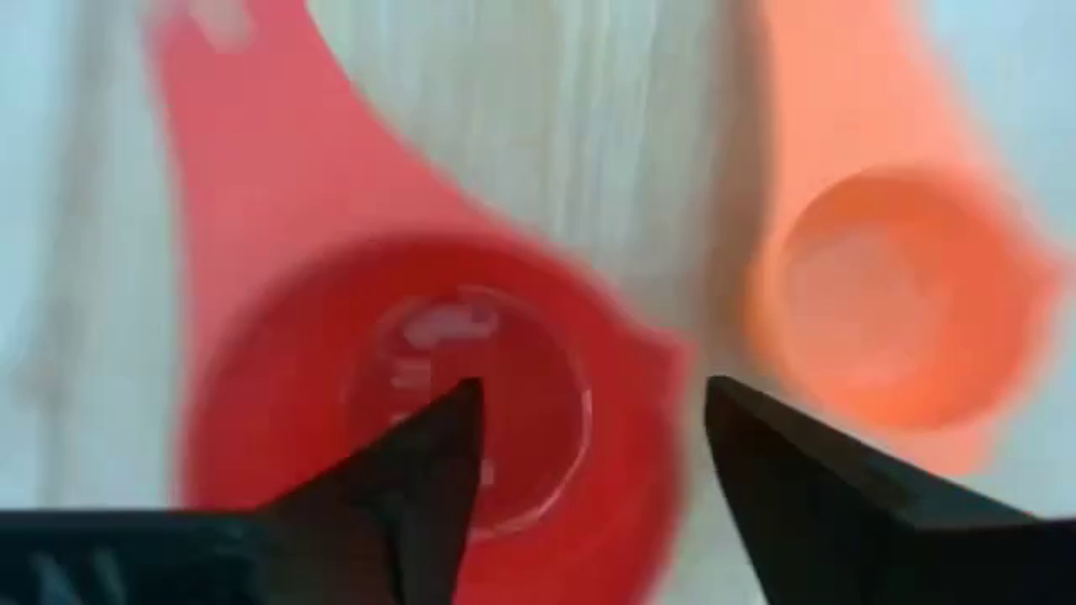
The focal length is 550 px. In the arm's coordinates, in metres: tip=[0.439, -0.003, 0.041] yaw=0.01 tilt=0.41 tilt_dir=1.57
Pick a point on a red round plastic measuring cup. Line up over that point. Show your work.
Red round plastic measuring cup: at (535, 390)
Spot straight below the gripper: (579, 381)
Error right in the picture ≈ -0.012 m
Error up in the picture ≈ -0.002 m
Picture right, in the arm's axes = (cos(yaw), sin(yaw)) = (cos(0.01), sin(0.01)) = (1.000, 0.010)
Picture up, in the arm's axes = (-sin(yaw), cos(yaw)) = (-0.010, 1.000)
Move = error right · picture right + error up · picture up = -0.012 · (1.000, 0.010) + (-0.002) · (-0.010, 1.000) = (-0.012, -0.002) m
Goal = tip + move = (0.439, -0.003) + (-0.012, -0.002) = (0.427, -0.005) m
Distance to move = √((-0.012)² + (-0.002)²) = 0.012 m
Already lined up (within 0.02 m)? 0.012 < 0.02, so yes
